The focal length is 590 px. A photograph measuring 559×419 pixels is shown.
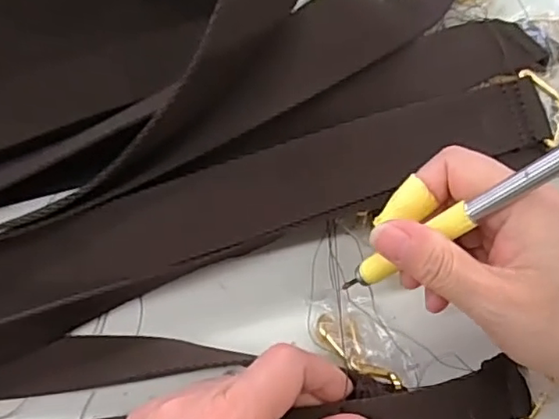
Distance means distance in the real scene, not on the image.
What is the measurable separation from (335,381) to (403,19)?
7.31 inches

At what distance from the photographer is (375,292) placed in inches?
11.81

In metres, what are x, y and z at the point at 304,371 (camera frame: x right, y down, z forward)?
(0.010, 0.063, 0.224)

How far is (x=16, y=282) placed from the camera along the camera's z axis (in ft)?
1.003

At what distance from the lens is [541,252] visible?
20.3cm

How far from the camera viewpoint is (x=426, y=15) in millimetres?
320

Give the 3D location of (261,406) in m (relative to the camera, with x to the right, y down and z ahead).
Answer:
(-0.006, 0.072, 0.213)

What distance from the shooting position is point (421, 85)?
29.3cm

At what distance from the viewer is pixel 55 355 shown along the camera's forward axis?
314mm

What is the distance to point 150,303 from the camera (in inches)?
12.40

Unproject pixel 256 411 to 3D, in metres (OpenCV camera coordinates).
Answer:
(-0.008, 0.074, 0.211)

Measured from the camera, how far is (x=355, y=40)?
29.4 cm

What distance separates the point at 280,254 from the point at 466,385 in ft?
0.405

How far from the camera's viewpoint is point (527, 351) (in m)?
0.208
